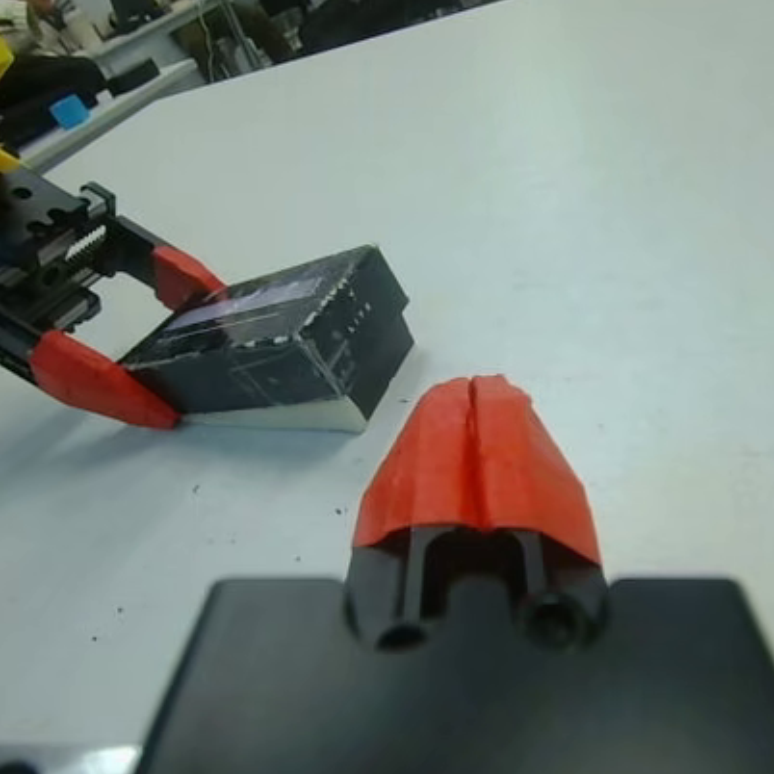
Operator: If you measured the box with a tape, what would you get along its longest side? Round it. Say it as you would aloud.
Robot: Ten centimetres.
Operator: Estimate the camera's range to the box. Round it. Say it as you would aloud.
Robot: Eighteen centimetres.
